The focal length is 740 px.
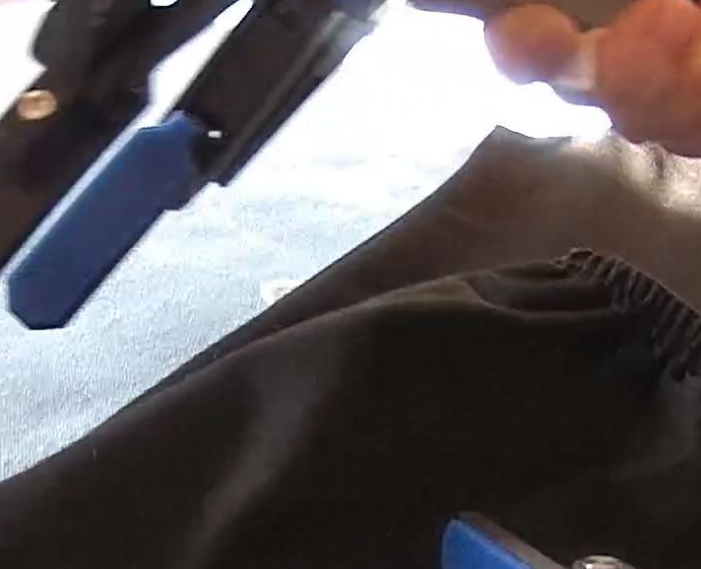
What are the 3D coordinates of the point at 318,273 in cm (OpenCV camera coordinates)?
(-1.2, -0.4, 27.2)

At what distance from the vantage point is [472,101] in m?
0.493

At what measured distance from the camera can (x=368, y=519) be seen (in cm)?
17.7

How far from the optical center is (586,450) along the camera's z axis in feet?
0.671

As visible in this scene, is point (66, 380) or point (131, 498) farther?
point (66, 380)

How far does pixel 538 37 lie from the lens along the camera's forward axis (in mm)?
142

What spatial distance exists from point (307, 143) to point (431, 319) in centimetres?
21.2

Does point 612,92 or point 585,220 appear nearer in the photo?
point 612,92

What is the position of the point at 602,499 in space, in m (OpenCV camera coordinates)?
(0.073, 0.058, 0.194)

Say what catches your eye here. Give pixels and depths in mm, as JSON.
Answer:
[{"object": "black garment", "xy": [365, 499], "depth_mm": 180}]

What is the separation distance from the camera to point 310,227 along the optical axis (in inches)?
12.75

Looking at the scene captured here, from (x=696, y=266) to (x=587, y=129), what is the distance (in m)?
0.149

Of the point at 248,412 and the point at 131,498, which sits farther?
the point at 248,412

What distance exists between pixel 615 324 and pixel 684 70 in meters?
0.107

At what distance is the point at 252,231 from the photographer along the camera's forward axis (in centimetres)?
31.3

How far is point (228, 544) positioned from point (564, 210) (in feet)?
0.840

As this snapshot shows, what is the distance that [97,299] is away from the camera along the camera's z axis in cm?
25.8

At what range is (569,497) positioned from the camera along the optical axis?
19.4cm
